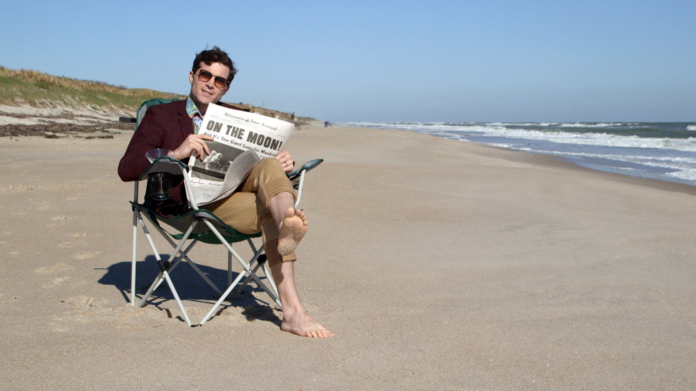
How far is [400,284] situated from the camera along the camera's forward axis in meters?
3.46

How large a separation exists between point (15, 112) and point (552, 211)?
17.2m

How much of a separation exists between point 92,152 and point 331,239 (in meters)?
6.74

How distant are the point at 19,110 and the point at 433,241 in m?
17.8

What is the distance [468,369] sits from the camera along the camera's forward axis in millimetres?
2232

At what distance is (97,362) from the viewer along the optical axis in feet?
7.02

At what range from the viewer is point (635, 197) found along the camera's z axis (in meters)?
6.83

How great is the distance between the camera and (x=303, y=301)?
3088 millimetres

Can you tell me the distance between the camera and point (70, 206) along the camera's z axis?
201 inches

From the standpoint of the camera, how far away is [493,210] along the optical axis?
5883 millimetres

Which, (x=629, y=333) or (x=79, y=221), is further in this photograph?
(x=79, y=221)

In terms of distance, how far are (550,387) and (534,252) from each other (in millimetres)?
2293

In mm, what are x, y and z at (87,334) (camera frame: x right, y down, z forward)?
(-1157, 618, 2422)

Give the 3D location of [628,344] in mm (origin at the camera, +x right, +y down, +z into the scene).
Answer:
(1308, 697, 2543)

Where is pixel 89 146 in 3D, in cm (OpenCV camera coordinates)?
(-511, -98, 1080)

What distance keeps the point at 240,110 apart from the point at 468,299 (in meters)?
1.67

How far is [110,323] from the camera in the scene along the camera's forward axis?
8.50ft

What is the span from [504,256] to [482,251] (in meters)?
0.20

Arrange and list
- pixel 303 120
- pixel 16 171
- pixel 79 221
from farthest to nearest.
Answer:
pixel 303 120 > pixel 16 171 > pixel 79 221

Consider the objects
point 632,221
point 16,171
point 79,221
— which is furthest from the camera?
point 16,171

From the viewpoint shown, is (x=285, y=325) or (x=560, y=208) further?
(x=560, y=208)

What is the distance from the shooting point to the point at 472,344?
2.50 meters
